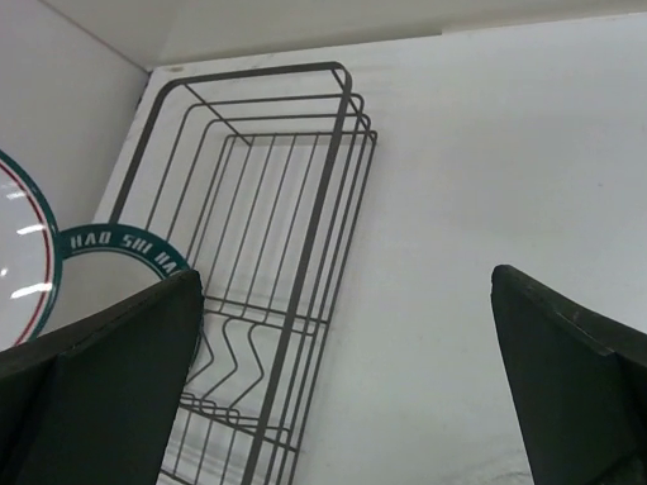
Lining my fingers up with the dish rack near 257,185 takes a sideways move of 11.4 centimetres to the left.
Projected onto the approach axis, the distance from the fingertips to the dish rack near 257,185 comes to 31.4 centimetres.
